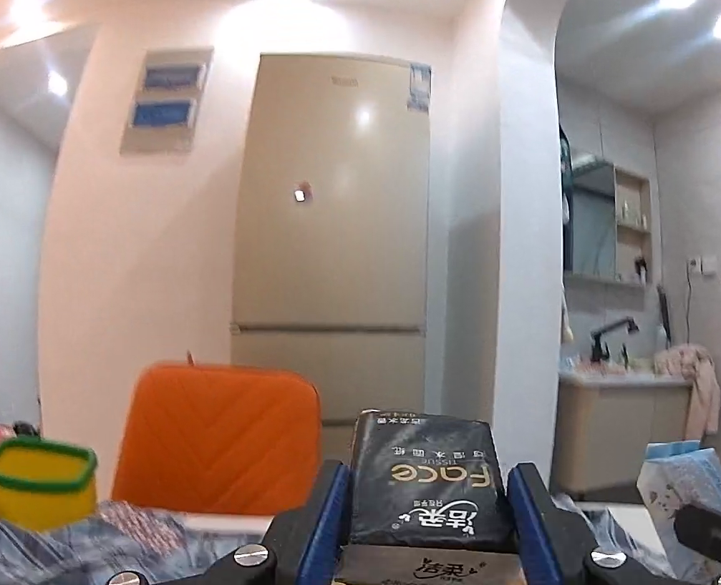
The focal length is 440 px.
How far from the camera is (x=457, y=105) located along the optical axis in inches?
68.60

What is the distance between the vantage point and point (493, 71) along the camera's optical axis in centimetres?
141.5

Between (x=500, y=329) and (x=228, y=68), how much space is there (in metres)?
1.511

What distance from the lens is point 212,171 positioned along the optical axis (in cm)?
161.1

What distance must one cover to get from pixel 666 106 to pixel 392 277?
2033 mm

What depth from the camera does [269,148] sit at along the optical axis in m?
1.146

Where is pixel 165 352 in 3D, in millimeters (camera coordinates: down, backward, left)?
(199, -1533, 738)

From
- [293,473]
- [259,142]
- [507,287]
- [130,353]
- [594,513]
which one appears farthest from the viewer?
[130,353]

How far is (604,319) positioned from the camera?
1.847 meters

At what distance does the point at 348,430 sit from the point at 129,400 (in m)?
0.943

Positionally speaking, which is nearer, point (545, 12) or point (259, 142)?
point (259, 142)

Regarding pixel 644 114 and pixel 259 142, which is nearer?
pixel 259 142

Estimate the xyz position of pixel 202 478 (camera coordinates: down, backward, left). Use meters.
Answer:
(0.260, -0.573, 0.238)

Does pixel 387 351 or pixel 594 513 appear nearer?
pixel 594 513

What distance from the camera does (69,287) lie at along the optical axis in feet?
4.881

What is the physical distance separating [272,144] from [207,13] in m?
1.132

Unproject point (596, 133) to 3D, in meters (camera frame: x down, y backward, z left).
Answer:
(-0.868, -1.932, -1.163)

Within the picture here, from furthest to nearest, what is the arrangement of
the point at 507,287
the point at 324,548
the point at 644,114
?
the point at 644,114 → the point at 507,287 → the point at 324,548

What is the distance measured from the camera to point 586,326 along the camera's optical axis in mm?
1825

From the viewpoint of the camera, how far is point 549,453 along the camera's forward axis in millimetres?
1293

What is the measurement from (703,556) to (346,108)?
1264 mm

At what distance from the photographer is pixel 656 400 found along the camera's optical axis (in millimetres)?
1369

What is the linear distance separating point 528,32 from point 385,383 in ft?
4.584
